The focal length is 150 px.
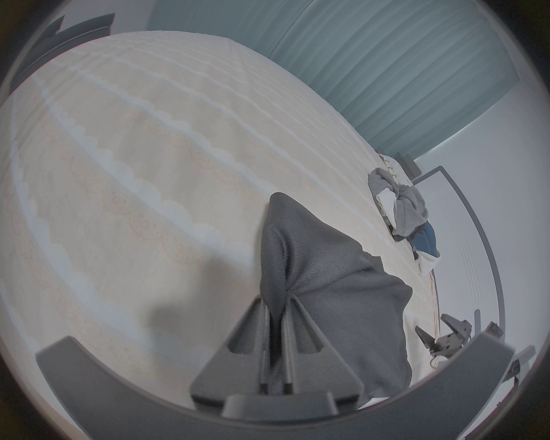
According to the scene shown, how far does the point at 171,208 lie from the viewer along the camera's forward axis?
9.3 cm

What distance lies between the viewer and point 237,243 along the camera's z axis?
11.1 centimetres

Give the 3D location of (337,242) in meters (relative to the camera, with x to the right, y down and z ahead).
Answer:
(0.064, 0.022, 0.145)

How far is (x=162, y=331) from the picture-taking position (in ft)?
0.198

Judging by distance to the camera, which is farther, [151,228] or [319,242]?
[319,242]

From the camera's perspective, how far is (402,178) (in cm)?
78.9

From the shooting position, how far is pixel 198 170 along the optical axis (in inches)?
4.57

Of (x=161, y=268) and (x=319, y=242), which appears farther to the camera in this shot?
(x=319, y=242)

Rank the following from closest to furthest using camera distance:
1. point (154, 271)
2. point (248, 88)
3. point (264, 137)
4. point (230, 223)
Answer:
point (154, 271)
point (230, 223)
point (264, 137)
point (248, 88)

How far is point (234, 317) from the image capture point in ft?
0.285

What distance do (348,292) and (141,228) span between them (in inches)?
7.52

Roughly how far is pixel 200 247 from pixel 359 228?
23.7 centimetres

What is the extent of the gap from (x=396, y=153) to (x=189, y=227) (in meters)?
1.934

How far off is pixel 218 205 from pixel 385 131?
171.1 centimetres

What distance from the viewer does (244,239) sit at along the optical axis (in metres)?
0.115

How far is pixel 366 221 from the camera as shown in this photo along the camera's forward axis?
0.860 feet

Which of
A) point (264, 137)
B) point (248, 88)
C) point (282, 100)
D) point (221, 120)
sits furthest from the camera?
point (282, 100)

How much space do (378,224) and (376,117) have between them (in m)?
1.374

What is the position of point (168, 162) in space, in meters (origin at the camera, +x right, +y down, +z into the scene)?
(-0.088, -0.048, 0.103)

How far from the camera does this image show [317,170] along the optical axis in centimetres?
23.0

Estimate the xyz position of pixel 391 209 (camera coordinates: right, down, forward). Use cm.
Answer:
(30.1, -2.9, 32.1)

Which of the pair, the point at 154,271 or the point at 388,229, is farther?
the point at 388,229

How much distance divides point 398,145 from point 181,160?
73.80 inches
